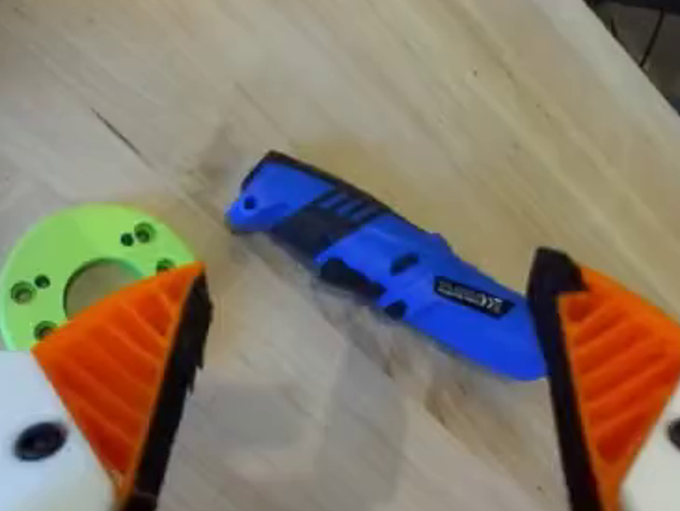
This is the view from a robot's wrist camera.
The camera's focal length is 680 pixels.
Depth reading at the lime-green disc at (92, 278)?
31.4 cm
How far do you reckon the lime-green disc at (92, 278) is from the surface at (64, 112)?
8.4 cm
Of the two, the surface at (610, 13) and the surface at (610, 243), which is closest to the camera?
The surface at (610, 243)
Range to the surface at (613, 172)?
49.0 cm
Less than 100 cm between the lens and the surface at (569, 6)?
Yes
